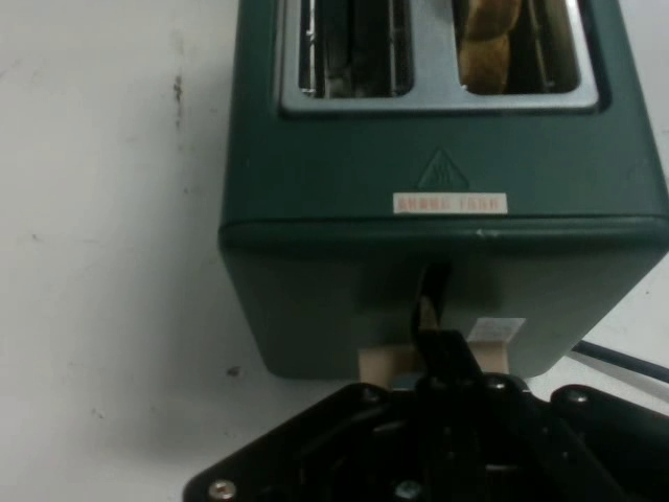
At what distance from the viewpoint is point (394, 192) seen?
0.574 ft

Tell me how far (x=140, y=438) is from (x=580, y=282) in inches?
8.58

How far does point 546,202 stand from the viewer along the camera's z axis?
173mm

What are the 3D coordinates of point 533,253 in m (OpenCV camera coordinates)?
(0.054, 0.001, 0.174)

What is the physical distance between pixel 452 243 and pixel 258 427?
174 mm

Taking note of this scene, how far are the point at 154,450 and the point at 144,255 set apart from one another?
10.5 centimetres

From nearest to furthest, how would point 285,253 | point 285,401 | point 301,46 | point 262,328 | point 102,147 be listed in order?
1. point 285,253
2. point 301,46
3. point 262,328
4. point 285,401
5. point 102,147

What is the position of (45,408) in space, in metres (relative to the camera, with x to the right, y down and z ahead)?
(-0.142, 0.078, 0.313)

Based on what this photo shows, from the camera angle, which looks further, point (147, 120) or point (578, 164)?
point (147, 120)

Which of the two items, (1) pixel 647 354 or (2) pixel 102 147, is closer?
(1) pixel 647 354

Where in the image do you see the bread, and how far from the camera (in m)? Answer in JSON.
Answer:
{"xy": [490, 47], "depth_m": 0.202}

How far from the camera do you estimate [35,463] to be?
11.88 inches

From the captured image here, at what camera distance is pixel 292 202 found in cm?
17.6

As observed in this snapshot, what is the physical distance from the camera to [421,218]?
0.567ft

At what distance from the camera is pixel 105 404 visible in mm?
313

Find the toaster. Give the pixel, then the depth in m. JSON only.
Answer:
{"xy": [345, 283], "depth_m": 0.193}

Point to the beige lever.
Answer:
[386, 366]

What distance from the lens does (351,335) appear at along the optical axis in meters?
0.242

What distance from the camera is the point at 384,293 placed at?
20.0cm

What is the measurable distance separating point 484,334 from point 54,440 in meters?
0.211
